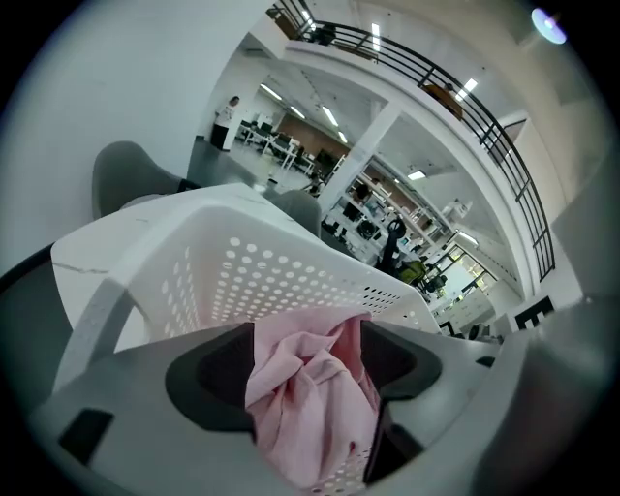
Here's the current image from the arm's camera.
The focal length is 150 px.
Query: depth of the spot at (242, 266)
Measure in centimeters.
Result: 14.5
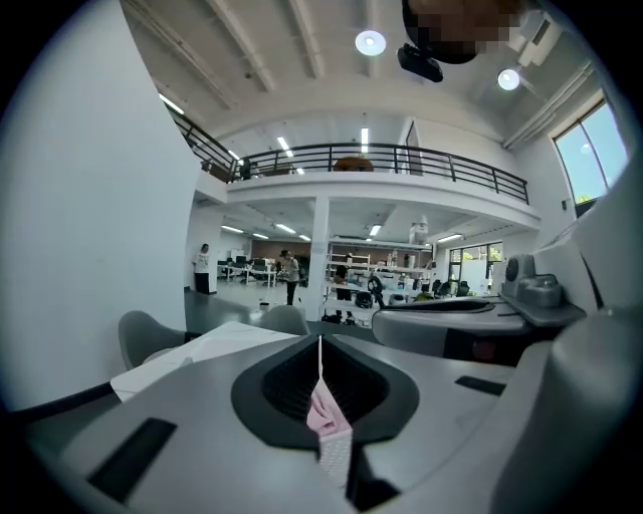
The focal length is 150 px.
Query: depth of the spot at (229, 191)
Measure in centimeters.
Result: 311.3
